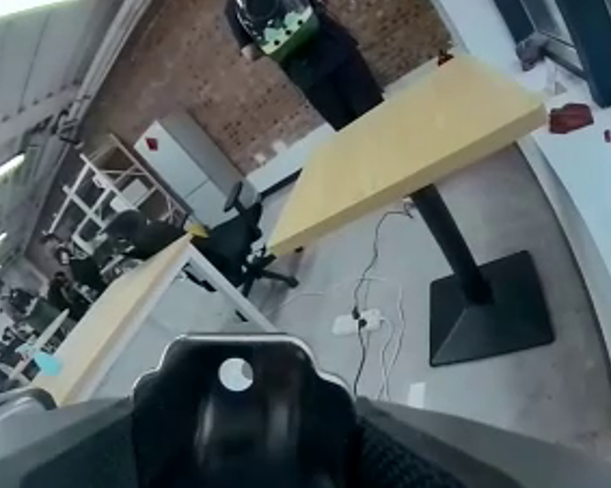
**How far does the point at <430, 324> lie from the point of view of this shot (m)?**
Around 1.171 m.

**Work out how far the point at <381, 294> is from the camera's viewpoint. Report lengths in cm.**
Around 144.8 cm.

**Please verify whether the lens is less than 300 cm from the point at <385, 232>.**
Yes.

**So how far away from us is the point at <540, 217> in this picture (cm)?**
Around 119.2 cm.

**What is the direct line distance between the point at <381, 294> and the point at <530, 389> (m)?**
Around 0.724 m.

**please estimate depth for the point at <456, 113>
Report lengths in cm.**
Around 51.2 cm.

